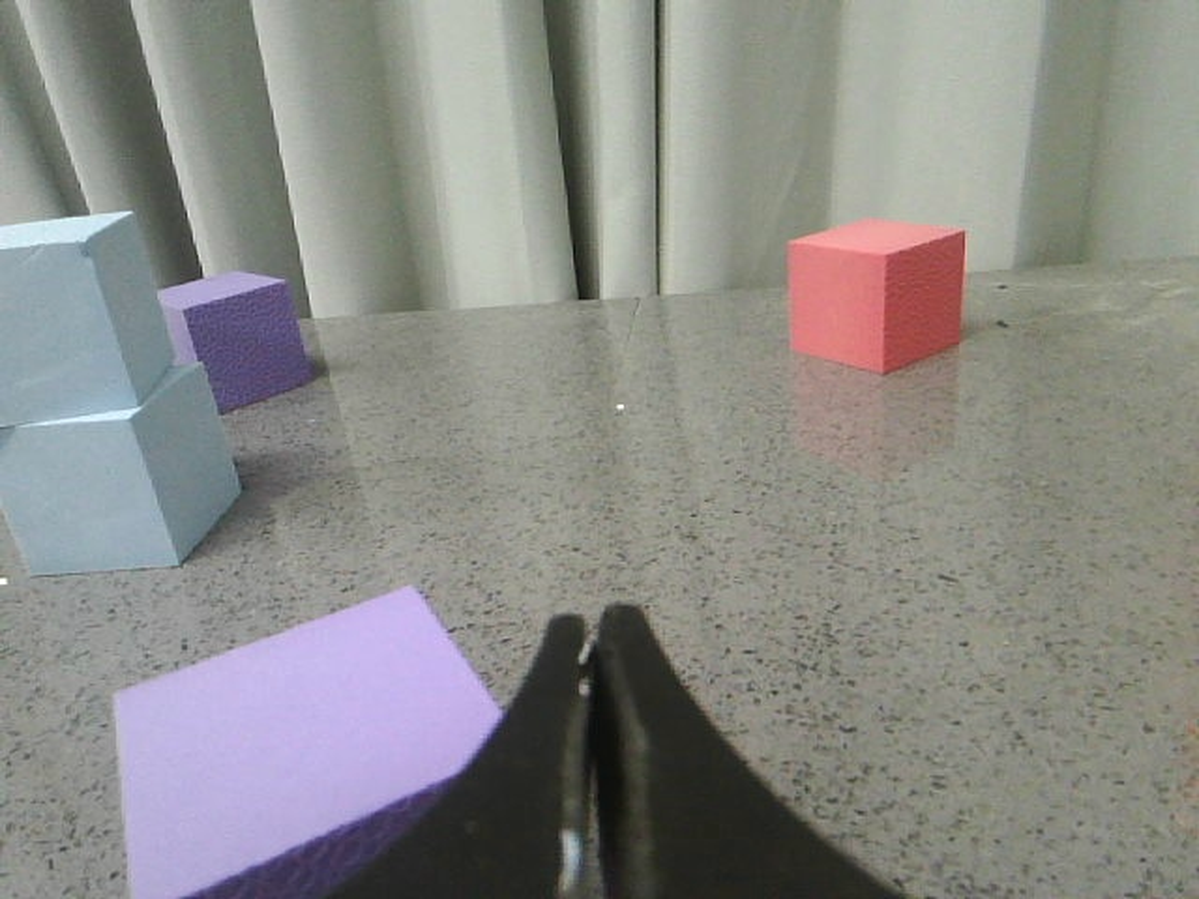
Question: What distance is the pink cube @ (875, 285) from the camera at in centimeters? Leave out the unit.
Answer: 43.8

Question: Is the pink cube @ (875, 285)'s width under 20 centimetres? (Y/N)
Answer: Y

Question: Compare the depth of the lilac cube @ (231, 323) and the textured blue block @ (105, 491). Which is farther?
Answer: lilac cube

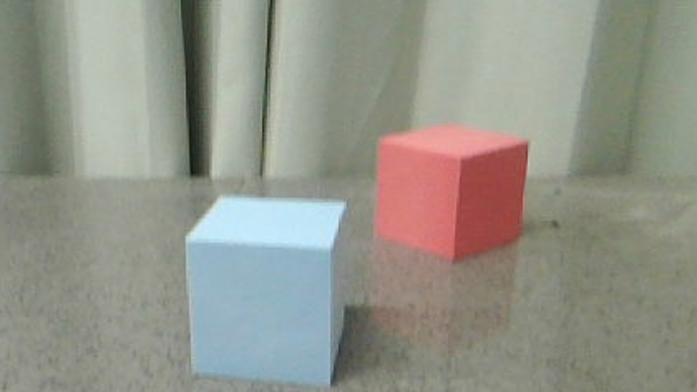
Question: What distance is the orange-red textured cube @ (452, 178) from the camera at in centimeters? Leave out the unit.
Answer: 44.7

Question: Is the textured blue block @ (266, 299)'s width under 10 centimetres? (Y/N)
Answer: Y

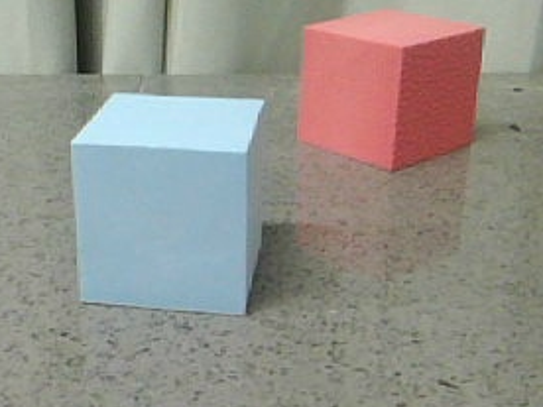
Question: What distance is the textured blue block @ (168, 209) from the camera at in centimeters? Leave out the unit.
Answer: 32.6

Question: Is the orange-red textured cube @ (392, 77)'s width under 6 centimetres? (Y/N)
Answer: N

